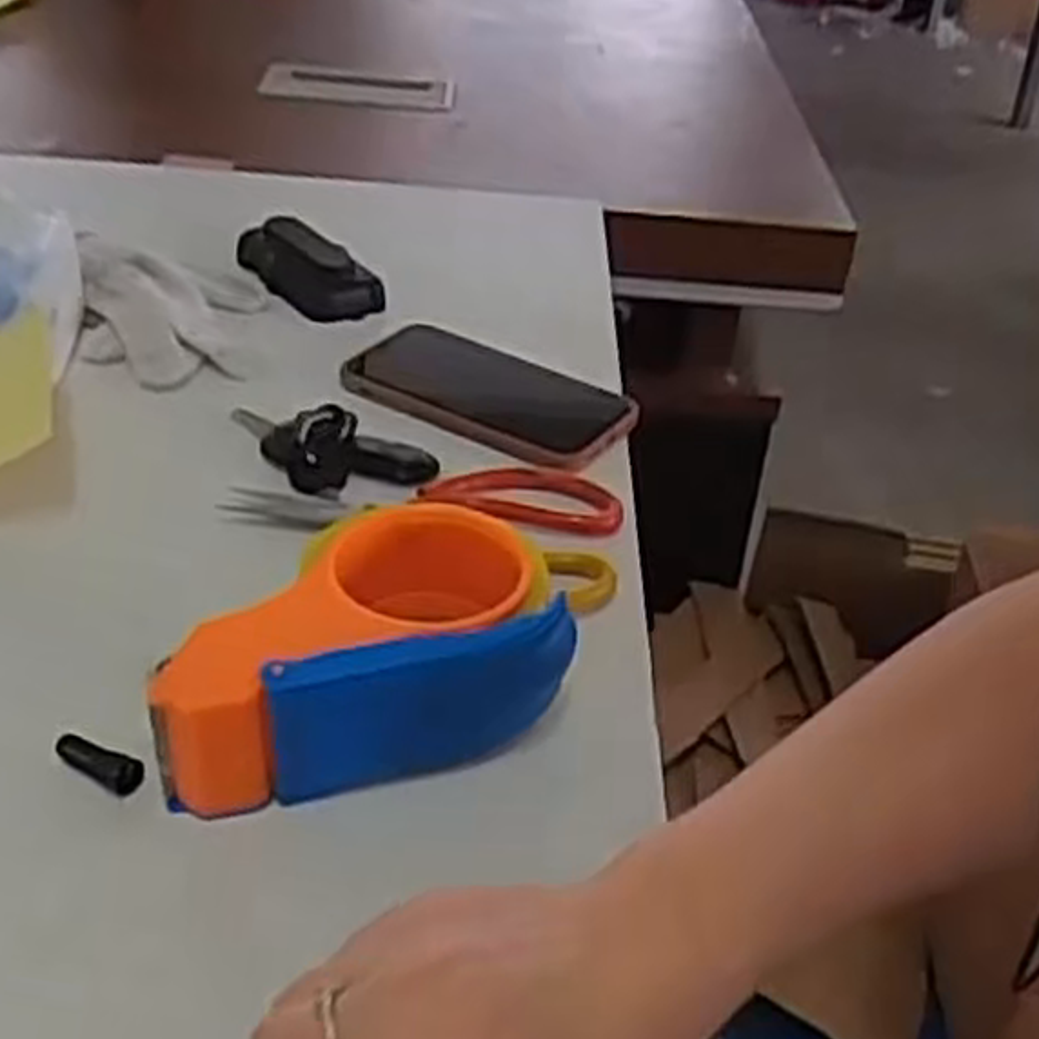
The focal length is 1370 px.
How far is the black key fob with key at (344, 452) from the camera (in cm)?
67.1
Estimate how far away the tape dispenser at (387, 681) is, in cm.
52.3
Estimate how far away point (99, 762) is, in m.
0.492
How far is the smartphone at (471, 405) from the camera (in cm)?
73.8
